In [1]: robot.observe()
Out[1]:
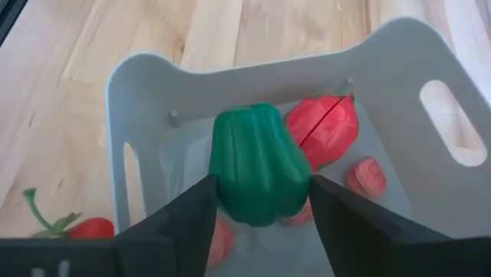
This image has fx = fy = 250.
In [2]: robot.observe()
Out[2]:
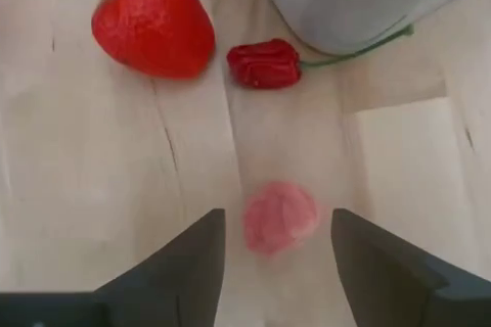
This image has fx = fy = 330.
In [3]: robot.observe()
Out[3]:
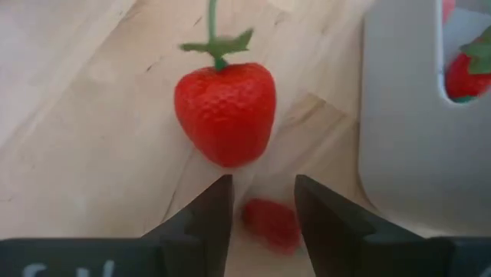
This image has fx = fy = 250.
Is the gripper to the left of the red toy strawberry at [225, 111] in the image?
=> no
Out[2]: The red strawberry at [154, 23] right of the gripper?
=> no
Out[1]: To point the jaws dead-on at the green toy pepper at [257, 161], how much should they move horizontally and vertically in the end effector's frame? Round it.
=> 1 centimetre left / 1 centimetre up
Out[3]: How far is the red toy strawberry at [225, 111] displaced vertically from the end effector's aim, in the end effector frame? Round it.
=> 4 centimetres up
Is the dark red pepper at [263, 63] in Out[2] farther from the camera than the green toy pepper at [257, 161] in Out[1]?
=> yes
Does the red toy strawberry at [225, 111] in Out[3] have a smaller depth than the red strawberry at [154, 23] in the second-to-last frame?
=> yes
